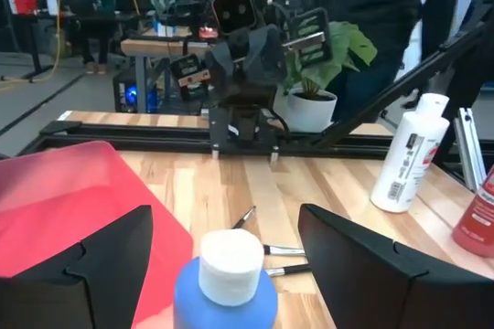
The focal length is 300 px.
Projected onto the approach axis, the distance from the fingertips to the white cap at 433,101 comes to 25.9 centimeters.
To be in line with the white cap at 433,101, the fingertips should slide 26.2 centimeters to the right.
